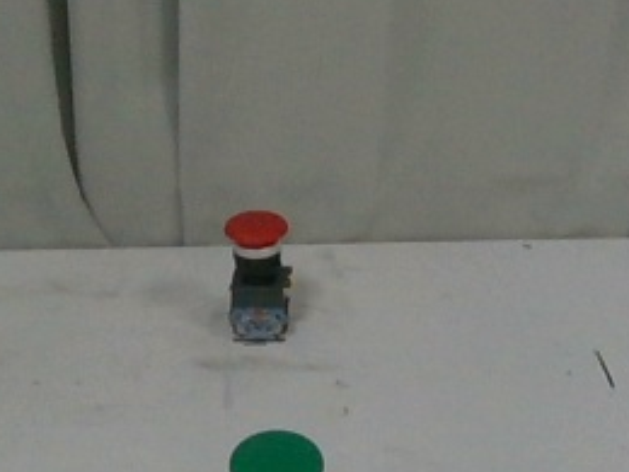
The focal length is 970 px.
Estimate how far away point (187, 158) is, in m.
0.667
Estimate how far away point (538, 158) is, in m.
0.664
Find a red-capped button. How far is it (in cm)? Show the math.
Pixel: (250, 228)
Endpoints: (226, 229), (286, 229)
Apparent size = 286 - 226 = 60 px
Real size: about 3.6 cm
Depth = focal length * real size / apparent size = 970 * 3.6 / 60 = 58.2 cm
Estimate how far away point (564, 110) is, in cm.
63.9
